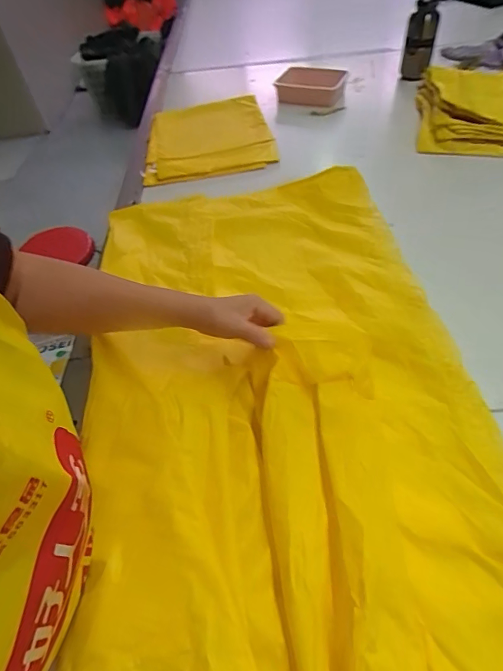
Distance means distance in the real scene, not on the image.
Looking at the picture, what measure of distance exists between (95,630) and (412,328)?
47.5cm

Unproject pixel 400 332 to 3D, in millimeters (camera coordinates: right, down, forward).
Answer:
(197, -4, 531)

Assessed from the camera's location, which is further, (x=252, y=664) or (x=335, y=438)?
(x=335, y=438)

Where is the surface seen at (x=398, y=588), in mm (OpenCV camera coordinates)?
(119, 205, 325)

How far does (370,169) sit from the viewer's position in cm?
92.7

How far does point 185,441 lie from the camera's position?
0.434 meters

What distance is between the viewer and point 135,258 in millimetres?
669

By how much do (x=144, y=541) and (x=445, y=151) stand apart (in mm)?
888

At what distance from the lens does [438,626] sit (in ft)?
1.142

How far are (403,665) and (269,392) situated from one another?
24.8cm

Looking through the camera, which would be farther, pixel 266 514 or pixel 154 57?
pixel 154 57

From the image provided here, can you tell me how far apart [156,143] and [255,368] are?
26.61 inches

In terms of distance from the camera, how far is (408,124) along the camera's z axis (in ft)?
2.808

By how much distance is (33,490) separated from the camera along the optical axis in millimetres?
227

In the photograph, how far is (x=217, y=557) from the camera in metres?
0.368

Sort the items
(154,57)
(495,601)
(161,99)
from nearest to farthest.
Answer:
1. (495,601)
2. (161,99)
3. (154,57)

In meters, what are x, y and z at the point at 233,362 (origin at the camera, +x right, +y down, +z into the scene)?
(-0.024, 0.035, 0.536)

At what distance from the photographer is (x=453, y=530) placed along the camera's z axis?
0.393 meters

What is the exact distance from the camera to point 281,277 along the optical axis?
24.89 inches

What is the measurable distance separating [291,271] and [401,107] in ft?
1.838

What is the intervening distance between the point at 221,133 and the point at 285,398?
29.80 inches

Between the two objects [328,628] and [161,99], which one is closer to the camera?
[328,628]

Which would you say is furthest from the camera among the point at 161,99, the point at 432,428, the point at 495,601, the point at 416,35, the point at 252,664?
the point at 161,99
